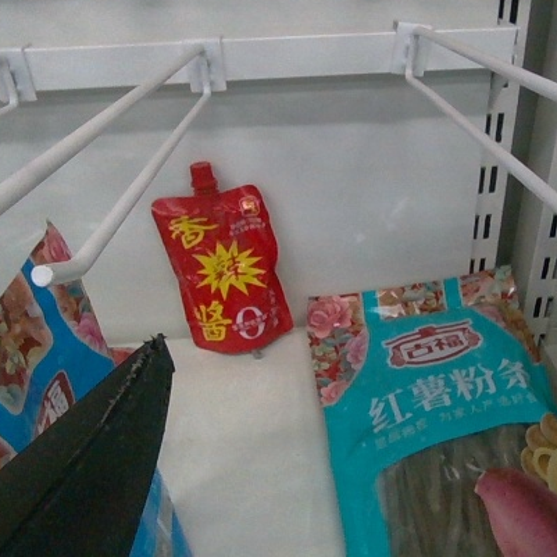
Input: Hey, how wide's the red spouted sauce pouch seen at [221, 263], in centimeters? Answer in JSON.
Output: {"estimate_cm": 9.1}
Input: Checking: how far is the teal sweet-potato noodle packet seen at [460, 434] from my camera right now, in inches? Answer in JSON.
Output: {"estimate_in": 14.7}
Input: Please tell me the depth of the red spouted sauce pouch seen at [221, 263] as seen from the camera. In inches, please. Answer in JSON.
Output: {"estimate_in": 19.0}
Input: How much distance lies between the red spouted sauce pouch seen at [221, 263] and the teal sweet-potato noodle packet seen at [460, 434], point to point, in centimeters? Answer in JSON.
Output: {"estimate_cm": 24.1}
